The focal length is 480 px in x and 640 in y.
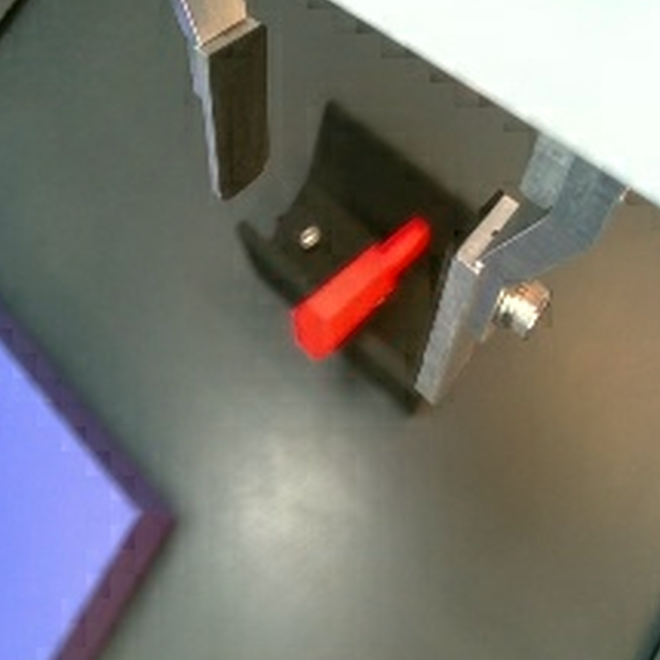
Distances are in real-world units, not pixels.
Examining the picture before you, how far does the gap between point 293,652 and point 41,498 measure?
0.484 ft

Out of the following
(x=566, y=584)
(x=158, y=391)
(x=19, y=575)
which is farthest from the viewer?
(x=158, y=391)

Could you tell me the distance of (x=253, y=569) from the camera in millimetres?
270

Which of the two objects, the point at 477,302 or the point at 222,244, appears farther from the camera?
the point at 222,244

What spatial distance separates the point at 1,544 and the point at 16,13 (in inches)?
12.74

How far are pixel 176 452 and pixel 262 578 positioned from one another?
78mm

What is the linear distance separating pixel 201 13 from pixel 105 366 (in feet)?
0.761

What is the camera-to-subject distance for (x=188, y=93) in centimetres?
34.6

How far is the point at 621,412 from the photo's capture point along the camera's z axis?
0.903 feet

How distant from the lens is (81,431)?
0.830 feet

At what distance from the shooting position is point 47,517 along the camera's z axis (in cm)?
23.2

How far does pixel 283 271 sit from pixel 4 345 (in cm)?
16.2

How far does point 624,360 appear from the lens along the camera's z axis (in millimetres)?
282

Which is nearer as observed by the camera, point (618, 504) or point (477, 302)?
point (477, 302)

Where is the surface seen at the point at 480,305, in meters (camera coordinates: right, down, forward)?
(0.035, -0.004, 0.114)

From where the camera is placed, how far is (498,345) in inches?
11.38

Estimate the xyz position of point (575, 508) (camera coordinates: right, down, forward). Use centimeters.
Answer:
(13.3, 7.3, 26.6)

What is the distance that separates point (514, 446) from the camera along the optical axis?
275 mm

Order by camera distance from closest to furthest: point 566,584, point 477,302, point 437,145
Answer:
point 477,302, point 566,584, point 437,145

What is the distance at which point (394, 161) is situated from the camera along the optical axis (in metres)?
0.280

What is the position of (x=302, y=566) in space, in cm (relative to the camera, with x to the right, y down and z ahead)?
(-1.6, 10.1, 26.9)

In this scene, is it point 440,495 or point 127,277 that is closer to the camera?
point 440,495

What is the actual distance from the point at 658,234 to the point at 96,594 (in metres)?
0.347
